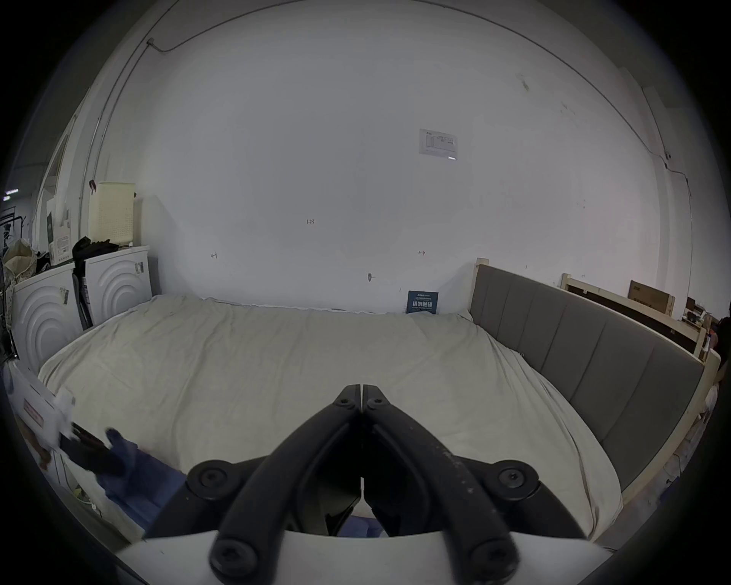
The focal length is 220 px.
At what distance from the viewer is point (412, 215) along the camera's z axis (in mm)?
1079

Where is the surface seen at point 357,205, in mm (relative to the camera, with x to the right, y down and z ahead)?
(-43, -454, 1063)

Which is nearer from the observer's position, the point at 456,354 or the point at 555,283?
the point at 456,354

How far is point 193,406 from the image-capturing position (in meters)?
0.362

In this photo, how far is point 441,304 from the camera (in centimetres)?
120.5

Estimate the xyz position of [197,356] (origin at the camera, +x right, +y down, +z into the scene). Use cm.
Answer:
(-54.3, 20.4, 54.4)

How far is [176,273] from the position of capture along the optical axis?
1136mm

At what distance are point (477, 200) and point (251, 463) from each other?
133.9 centimetres

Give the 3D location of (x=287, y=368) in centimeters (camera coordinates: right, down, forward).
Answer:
(-22.9, 22.1, 58.5)

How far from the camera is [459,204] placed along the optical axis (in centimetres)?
106.0

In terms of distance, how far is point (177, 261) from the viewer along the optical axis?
1115 mm

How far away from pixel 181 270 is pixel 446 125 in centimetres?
191.3

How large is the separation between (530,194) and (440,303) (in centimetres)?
94.9

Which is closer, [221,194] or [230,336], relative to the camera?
[230,336]

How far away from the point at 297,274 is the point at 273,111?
3.301 feet

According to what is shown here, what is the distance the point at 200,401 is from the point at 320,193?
1.037m

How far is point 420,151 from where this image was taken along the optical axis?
0.984m

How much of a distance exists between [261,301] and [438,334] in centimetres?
98.6

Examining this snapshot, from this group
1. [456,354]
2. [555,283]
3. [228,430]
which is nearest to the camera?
[228,430]

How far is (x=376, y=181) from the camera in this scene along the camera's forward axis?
3.385 feet

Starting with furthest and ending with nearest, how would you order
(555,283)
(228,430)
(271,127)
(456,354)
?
(555,283) → (271,127) → (456,354) → (228,430)

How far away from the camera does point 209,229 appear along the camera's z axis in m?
1.069

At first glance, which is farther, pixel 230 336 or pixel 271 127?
pixel 271 127
